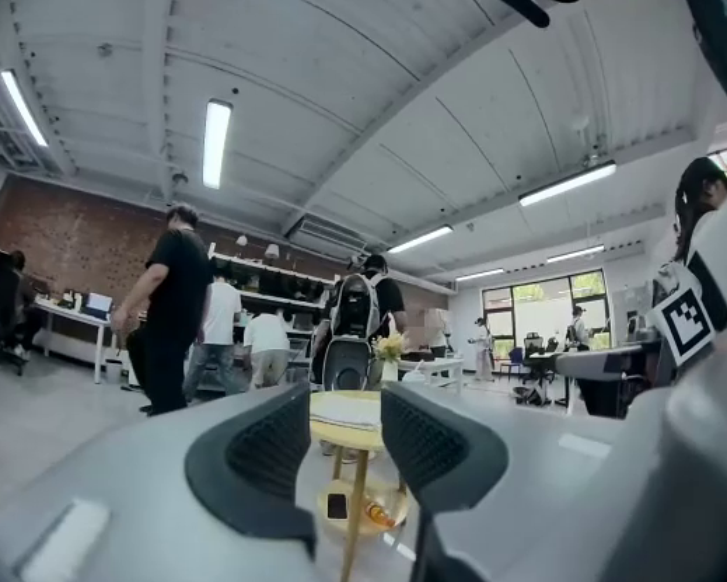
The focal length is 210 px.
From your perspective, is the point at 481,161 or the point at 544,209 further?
the point at 544,209

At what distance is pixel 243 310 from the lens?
2.625m

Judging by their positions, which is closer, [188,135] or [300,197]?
[188,135]

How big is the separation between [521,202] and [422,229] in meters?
1.759

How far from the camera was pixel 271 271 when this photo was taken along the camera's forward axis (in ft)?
9.231

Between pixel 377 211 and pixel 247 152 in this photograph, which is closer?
pixel 247 152

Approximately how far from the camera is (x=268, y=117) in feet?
5.067

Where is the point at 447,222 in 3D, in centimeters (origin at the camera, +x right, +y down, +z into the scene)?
(137.0, -110.1, 320.5)

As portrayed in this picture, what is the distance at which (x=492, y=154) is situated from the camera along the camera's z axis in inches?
74.98

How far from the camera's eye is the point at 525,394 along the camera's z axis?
8.989 ft

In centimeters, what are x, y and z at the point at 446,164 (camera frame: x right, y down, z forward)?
(98.3, -146.3, 215.6)

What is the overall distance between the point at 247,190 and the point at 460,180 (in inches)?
106.87

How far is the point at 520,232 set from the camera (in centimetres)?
342.4

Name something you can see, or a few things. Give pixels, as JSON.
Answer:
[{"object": "orange bottle", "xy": [381, 513]}, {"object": "dark phone", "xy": [335, 505]}]

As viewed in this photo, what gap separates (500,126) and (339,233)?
274.9 cm

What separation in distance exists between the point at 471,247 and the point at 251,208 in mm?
4389

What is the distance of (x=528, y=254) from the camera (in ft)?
12.858

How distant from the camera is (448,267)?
5142 millimetres
